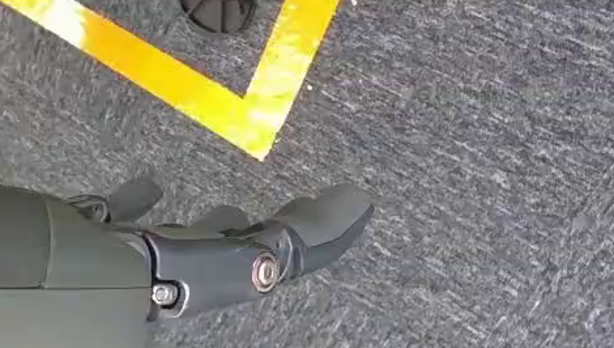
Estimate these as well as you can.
The camera sees the point at column 353, row 18 at a depth of 599 mm.
The camera sees the point at column 412, row 84 at a depth of 595 mm.
A straight line from the point at column 473, row 224 to the point at column 401, row 55 would be 185 mm long.
Looking through the camera, the point at column 473, row 224 is about 610 mm away.
The range from the camera to the point at column 401, row 55 is 592 mm.
Measured from the camera, the point at column 243, row 122 is 677 mm away.
